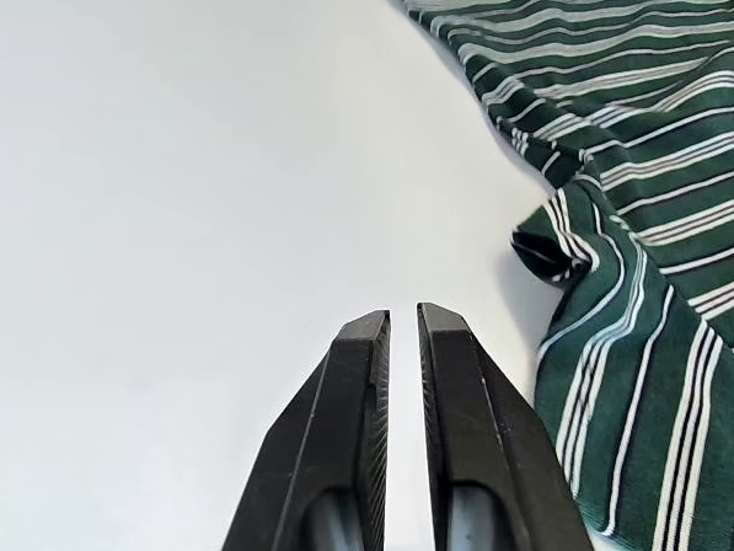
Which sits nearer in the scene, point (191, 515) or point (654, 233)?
point (191, 515)

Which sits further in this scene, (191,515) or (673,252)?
(673,252)

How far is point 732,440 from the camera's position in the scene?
16.4cm

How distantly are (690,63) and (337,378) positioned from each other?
0.407m

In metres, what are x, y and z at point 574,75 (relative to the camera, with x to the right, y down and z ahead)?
(0.160, -0.153, 0.295)

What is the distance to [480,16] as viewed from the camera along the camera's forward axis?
319 millimetres

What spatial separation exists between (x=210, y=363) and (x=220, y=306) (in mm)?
28

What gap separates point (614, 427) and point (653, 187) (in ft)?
0.545

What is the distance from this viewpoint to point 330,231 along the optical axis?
208mm

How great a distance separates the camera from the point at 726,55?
0.300 metres

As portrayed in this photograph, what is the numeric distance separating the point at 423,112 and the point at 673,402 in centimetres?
22.2

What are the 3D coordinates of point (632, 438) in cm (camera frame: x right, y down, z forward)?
(12.2, 7.5, 16.2)

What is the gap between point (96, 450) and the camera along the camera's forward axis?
6.01 inches

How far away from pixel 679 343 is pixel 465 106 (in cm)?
19.8

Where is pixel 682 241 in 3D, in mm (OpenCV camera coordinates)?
(194, -21, 225)

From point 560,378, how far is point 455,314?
12.3cm

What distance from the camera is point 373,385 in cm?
6.6

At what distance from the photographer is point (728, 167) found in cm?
24.9

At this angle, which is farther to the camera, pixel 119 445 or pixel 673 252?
pixel 673 252

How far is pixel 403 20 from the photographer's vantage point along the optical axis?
30.7 cm

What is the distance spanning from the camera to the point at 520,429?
5.8cm
